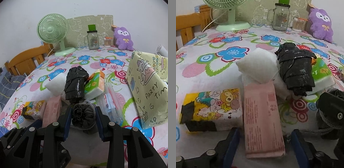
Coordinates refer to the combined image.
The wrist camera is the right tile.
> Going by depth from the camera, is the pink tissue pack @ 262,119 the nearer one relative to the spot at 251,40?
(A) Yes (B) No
A
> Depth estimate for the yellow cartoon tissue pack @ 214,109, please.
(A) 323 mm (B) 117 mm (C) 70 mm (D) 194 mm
B
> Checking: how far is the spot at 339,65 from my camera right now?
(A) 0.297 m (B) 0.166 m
A
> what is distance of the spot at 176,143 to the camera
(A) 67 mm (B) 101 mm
B
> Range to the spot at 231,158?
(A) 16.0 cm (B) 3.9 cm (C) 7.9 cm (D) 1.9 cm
C
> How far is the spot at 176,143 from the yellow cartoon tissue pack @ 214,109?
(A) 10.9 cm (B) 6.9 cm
B
